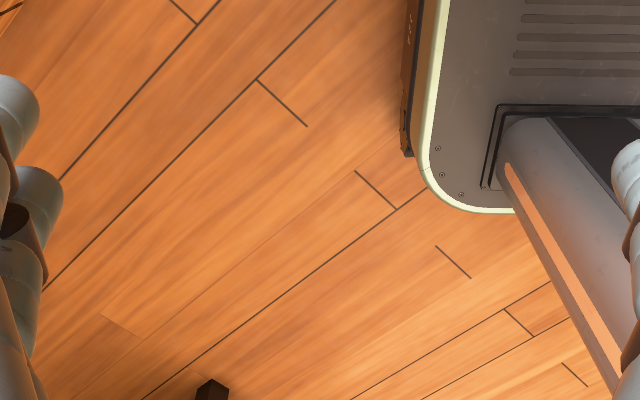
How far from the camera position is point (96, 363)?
1.365 m

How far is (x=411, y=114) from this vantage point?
0.800m

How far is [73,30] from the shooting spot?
2.971 ft

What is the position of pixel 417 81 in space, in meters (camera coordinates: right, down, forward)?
(0.137, -0.166, 0.755)

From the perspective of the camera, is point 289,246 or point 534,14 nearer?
point 534,14

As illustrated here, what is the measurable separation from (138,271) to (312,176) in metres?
0.460

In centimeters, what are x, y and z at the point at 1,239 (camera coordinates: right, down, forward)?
(-6.2, 0.8, 10.5)

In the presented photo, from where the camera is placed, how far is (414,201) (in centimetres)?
109.3

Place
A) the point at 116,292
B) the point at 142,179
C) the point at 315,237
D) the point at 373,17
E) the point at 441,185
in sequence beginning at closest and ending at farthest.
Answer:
1. the point at 441,185
2. the point at 373,17
3. the point at 142,179
4. the point at 315,237
5. the point at 116,292

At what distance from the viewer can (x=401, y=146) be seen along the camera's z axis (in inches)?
37.56

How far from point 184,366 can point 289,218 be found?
0.541m

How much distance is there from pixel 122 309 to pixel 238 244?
1.137ft

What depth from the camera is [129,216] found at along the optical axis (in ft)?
3.658

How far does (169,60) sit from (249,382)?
0.862 m

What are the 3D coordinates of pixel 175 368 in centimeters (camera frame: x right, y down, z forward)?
(-36.9, 43.0, 137.5)

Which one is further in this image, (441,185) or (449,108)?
(441,185)

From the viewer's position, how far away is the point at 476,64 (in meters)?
0.679

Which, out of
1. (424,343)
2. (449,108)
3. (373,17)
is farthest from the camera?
(424,343)

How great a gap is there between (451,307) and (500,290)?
117mm

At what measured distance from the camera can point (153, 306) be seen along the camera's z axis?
1.255 m

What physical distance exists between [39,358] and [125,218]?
52.7cm

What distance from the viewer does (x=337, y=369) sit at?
1.375m

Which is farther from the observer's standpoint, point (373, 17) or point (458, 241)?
point (458, 241)
